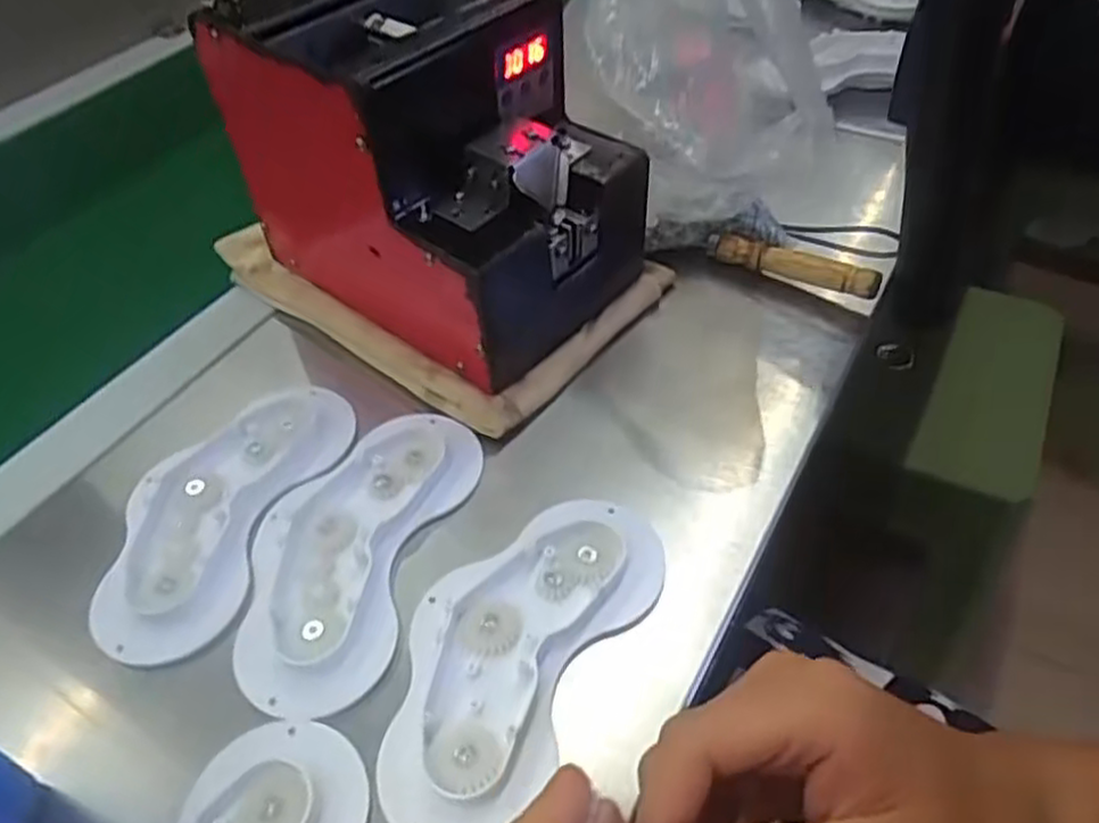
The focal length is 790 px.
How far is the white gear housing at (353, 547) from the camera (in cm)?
34.3
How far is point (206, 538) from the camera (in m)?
0.353
